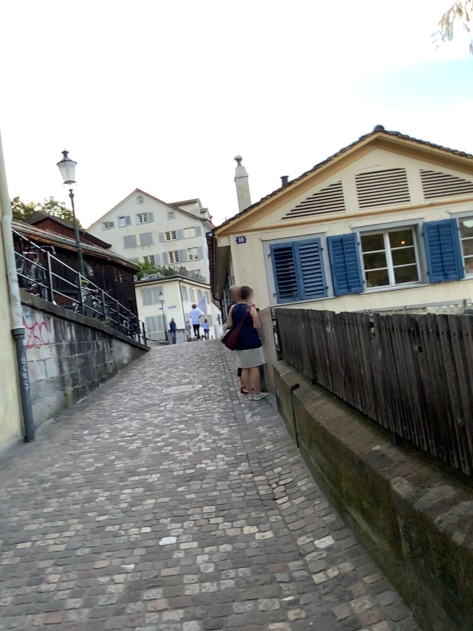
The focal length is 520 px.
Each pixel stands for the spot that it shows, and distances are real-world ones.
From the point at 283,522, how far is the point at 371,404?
3.31ft

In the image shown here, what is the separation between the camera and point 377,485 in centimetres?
245

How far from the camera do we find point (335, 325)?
10.8 feet

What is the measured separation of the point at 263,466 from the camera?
4383 mm

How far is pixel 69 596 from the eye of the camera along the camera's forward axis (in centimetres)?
268

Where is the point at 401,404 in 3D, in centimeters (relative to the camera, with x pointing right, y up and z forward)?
(76, -44, 239)

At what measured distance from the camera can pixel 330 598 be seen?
7.97 feet

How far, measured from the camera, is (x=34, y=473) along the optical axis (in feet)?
15.8

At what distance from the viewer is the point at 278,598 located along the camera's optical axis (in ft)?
8.16

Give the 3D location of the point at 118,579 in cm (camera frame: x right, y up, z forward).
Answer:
(-63, -145, 280)

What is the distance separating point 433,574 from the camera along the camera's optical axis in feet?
6.15

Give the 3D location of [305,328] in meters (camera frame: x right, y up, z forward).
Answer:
(0.56, -0.15, 4.18)

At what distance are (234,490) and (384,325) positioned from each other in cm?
208

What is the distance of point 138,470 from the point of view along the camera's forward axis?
4598 mm

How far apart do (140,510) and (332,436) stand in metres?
1.55

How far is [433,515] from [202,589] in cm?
133
